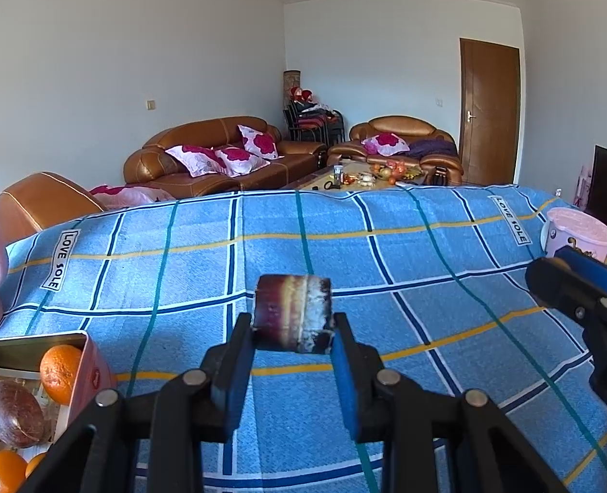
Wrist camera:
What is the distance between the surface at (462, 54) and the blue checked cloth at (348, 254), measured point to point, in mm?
4248 mm
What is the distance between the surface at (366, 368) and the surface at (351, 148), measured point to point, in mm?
3340 mm
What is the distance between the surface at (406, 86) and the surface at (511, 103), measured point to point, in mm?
1536 mm
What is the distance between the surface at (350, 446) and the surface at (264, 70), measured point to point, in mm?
4235 mm
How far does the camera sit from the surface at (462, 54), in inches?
116 in
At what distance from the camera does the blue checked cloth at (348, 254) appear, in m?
0.31 m
